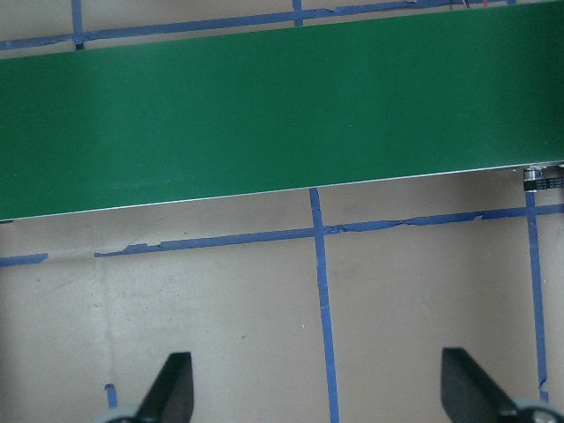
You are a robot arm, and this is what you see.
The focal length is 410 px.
L/R of the green conveyor belt located at <437, 92> w.r.t. gripper:
right
Cam-frame gripper up/down to face the green conveyor belt located at <437, 92>:
up
the green conveyor belt located at <437, 92> depth along approach from the jaw tips:
24 cm
